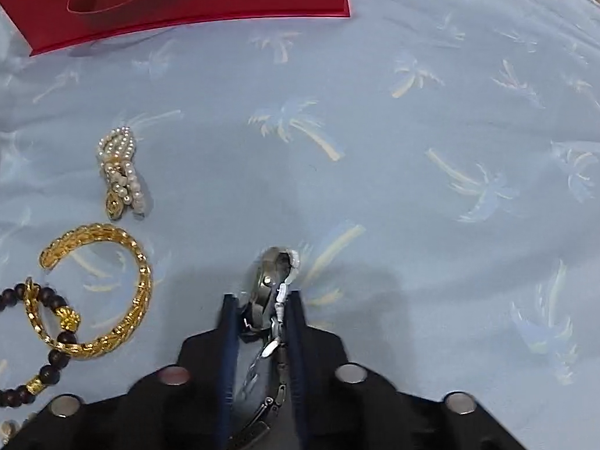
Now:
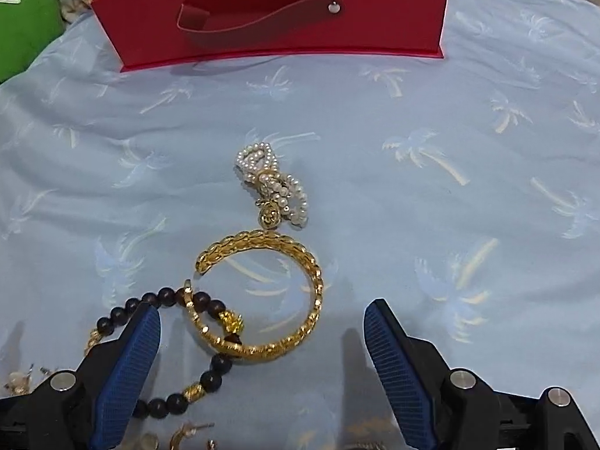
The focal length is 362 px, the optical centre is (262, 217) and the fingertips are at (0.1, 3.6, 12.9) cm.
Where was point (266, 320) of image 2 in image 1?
[97, 316]
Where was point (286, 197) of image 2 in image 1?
[125, 186]
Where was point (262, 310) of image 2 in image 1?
[95, 306]
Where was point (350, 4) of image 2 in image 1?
out of view
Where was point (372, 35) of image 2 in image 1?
out of view
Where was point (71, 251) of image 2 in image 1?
out of view
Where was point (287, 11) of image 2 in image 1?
out of view
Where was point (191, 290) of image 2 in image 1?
[35, 286]
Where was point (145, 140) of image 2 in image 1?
[30, 130]
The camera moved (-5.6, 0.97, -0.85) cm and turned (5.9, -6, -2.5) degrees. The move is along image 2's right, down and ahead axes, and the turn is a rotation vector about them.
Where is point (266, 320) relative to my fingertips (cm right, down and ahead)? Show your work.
Same point in image 1: (97, 316)
Lens distortion: too large to triangulate
Depth: about 14.2 cm
Right of the camera = (x - centre x) * depth / focal length = (266 - 262) * 14.2 / 362 = 0.2 cm
Down from the camera = (y - centre y) * depth / focal length = (320 - 217) * 14.2 / 362 = 4.0 cm
Offset = (right, down, depth) - fingertips = (0.2, 4.0, 14.2) - (0.1, 3.6, 12.9) = (0.1, 0.4, 1.3) cm
If I closed now, would that point be between the fingertips? maybe
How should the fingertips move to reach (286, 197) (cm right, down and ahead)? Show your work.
Same point in image 1: (125, 186)
Lens distortion: small
With the camera's turn undone = (125, 186) rotated by (-5.9, 6, 2.5) degrees = (168, 219)
Parallax in x = 168 - 286 = -118 px
Pixels from centre = 168 - 262 = -94 px
Depth = (focal length * move right - pixels from centre * move ahead) / parallax = (362 * (-5.6) - (-94) * (-0.85)) / (-118) = (-2027.2 - 79.9) / (-118) = -2107.1 / (-118) = 17.9 cm
Right of the camera = (x - centre x) * depth / focal length = (286 - 262) * 17.9 / 362 = 1.2 cm
Down from the camera = (y - centre y) * depth / focal length = (197 - 217) * 17.9 / 362 = -1.0 cm
Offset = (right, down, depth) - fingertips = (1.2, -1.0, 17.9) - (0.1, 3.6, 12.9) = (1.1, -4.6, 5.0) cm
If I closed now, would that point be between the fingertips? no
